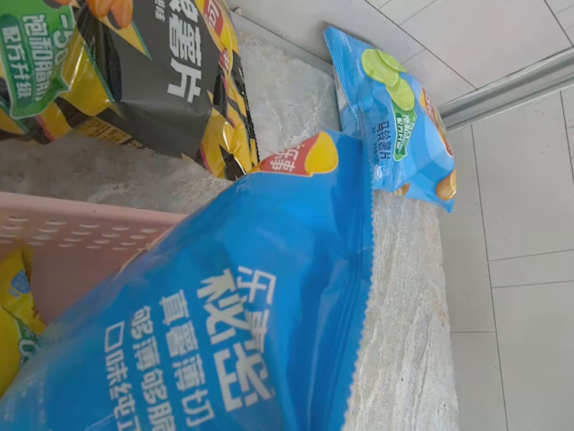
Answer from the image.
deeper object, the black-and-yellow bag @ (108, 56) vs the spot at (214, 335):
The black-and-yellow bag @ (108, 56).
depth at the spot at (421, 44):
0.456m.
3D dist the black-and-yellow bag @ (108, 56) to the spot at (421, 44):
0.363m.
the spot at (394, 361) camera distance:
0.429m.
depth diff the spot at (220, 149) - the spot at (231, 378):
0.184m.
